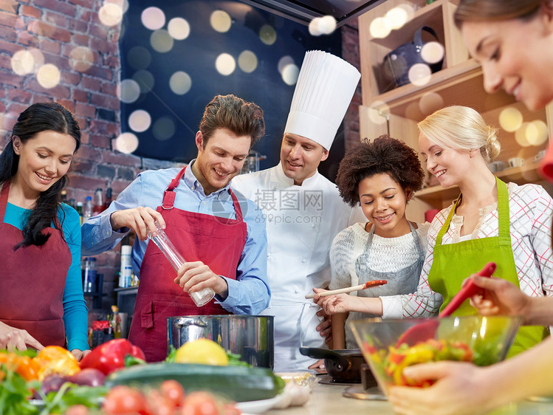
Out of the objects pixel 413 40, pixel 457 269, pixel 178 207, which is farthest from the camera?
pixel 413 40

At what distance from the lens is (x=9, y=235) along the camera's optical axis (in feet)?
5.30

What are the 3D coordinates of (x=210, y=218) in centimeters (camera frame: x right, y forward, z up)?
(-23, 176, -4)

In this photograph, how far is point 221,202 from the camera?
6.15ft

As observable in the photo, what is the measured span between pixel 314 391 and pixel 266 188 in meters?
1.31

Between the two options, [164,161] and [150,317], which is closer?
[150,317]

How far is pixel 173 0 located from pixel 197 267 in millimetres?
2593

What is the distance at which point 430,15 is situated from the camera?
247cm

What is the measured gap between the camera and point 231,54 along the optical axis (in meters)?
3.46

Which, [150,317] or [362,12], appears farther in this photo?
[150,317]

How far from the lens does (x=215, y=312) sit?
164cm

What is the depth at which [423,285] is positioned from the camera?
1.56 metres

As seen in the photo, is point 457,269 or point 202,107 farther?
point 202,107

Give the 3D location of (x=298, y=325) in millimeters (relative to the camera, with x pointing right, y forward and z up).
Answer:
(84, 1980, -448)

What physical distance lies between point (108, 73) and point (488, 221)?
281cm

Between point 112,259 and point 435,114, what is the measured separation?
7.94ft

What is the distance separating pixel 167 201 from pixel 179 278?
53 cm

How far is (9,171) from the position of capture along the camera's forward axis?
65.4 inches

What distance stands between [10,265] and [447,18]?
2.04m

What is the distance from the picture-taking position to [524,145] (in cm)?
237

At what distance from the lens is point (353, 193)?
6.25ft

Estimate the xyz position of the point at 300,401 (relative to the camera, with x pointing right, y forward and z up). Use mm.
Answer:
(39, 852, -317)

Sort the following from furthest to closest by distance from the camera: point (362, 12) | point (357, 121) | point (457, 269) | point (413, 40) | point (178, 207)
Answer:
point (357, 121)
point (413, 40)
point (178, 207)
point (457, 269)
point (362, 12)
